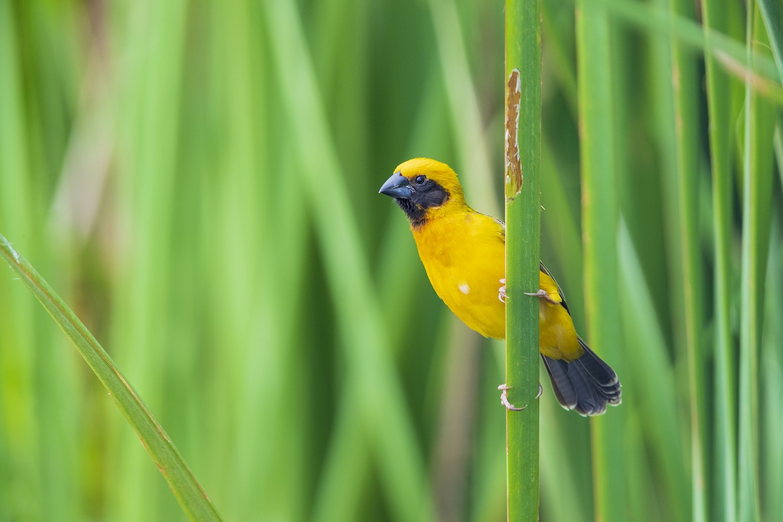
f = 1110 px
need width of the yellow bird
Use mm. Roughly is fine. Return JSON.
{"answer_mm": 44}
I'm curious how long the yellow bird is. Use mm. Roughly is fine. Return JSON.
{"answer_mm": 140}
